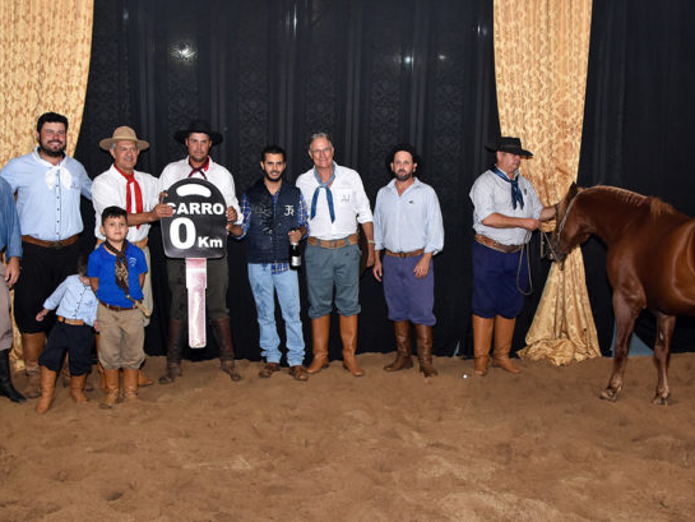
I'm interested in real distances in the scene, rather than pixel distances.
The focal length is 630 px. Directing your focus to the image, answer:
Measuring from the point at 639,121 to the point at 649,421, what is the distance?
9.04ft

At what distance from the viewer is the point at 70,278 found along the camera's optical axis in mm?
3931

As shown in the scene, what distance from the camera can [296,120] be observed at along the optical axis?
498cm

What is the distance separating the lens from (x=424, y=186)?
458 cm

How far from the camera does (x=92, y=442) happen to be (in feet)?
11.3

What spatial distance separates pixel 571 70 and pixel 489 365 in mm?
2495

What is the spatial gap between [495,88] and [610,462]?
10.3 ft

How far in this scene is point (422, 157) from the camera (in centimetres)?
513

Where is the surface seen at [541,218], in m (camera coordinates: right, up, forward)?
(1.46, 0.32, 4.75)

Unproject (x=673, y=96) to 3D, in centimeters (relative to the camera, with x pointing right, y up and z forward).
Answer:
(280, 141, 538)

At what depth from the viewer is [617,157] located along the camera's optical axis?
5315 mm

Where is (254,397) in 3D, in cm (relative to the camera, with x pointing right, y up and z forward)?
(-62, -90, 420)

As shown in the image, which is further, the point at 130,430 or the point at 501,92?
the point at 501,92

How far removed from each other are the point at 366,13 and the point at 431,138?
43.3 inches

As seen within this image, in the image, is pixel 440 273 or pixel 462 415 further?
pixel 440 273

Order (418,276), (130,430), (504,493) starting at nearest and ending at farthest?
(504,493), (130,430), (418,276)

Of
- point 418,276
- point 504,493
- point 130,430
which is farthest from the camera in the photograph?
point 418,276

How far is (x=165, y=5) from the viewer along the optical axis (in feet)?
15.6

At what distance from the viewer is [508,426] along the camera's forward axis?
3700 mm

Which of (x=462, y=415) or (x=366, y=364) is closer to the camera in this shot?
(x=462, y=415)

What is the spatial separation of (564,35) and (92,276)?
4035 millimetres

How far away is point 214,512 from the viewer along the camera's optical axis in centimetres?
272

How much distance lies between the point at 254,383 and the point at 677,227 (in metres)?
2.93
